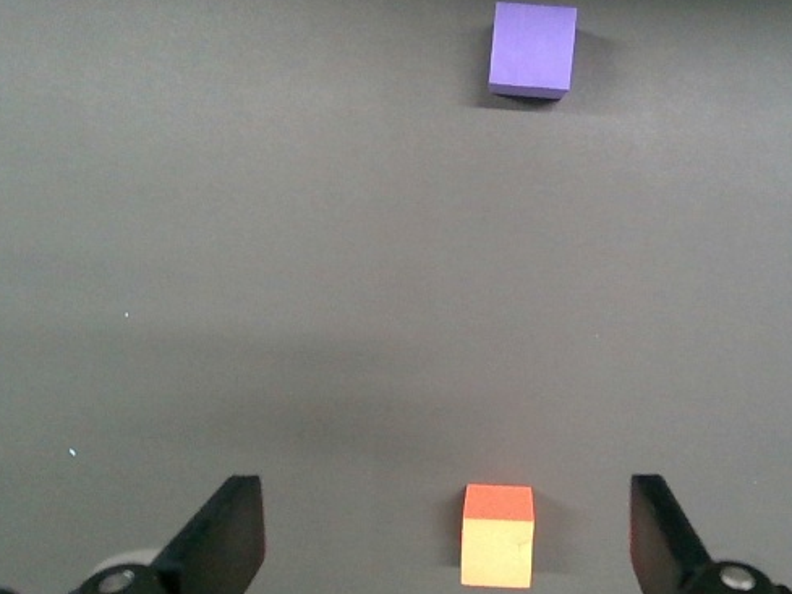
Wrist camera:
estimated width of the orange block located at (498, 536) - 62 millimetres.
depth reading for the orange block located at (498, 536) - 529 millimetres.
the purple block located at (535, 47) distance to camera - 468 millimetres.
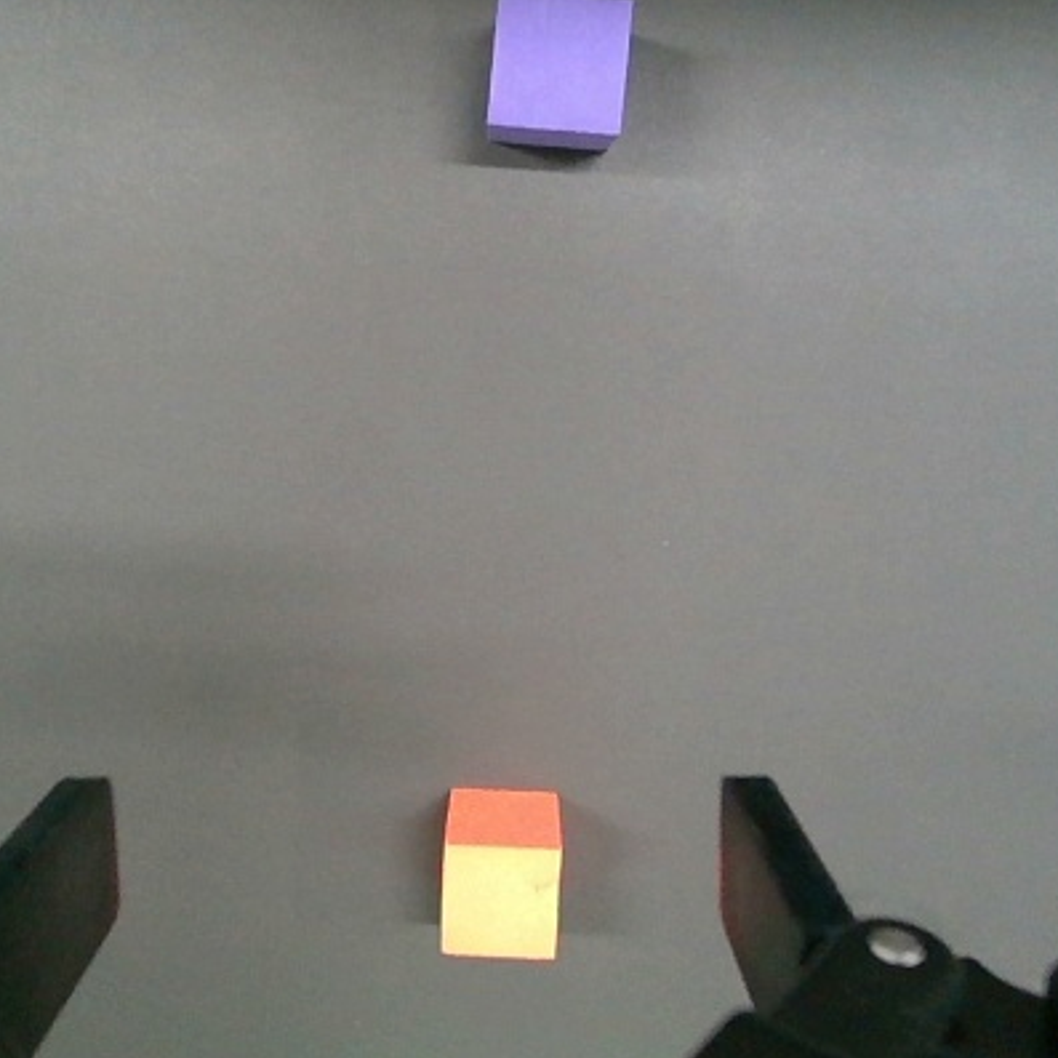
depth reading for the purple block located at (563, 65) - 464 millimetres.
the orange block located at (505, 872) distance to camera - 527 millimetres.
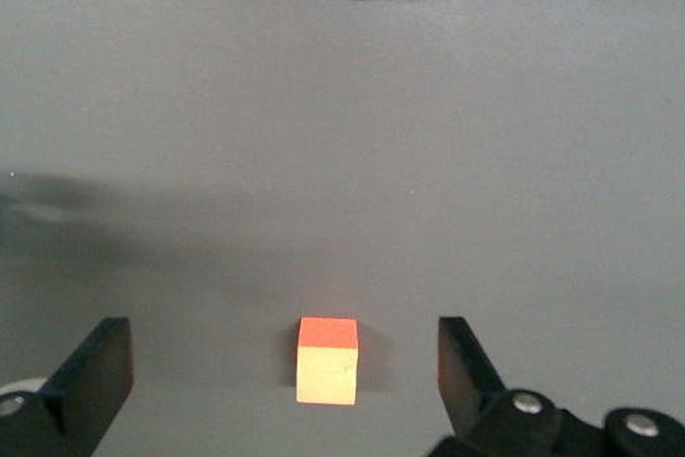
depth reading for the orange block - 521 millimetres.
